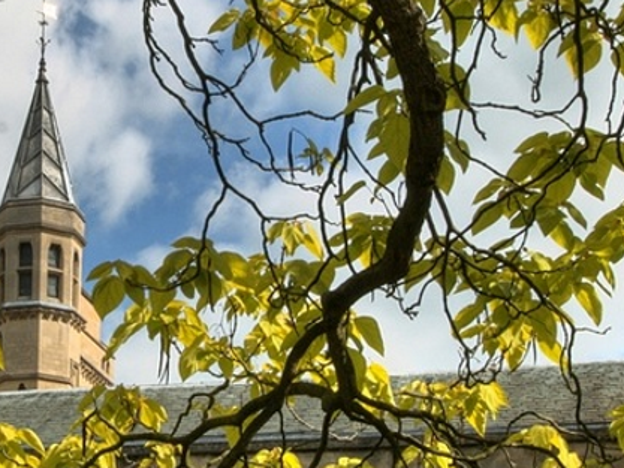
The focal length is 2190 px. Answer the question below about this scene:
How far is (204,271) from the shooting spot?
474 cm

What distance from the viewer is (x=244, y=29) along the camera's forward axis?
551cm

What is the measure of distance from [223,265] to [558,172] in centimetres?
81

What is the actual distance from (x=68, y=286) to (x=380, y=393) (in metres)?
48.1

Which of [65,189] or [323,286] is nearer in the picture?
[323,286]

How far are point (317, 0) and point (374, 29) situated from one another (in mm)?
1808

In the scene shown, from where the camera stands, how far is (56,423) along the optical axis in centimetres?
2791

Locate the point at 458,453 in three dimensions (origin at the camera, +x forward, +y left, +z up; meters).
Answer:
(5.05, -0.34, -0.51)

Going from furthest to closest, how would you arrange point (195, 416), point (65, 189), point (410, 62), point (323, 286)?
point (65, 189), point (195, 416), point (323, 286), point (410, 62)

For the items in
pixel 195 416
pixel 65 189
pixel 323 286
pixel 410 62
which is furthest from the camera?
pixel 65 189

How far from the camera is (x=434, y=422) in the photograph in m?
4.49

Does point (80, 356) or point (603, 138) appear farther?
point (80, 356)

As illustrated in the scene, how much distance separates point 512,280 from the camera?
4.97m

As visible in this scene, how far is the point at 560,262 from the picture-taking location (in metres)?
5.21

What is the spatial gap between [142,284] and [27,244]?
48.6 meters

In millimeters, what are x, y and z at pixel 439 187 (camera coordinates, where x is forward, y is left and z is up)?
(4147, -240, 88)

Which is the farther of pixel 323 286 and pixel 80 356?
pixel 80 356

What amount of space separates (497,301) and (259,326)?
1.57 m

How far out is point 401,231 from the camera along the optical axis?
397cm

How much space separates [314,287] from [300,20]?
1.06m

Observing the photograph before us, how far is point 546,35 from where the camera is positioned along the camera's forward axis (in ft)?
17.0

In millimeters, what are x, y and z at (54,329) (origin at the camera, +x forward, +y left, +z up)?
(53850, 6351, -2364)

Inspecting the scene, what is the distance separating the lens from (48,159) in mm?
53534
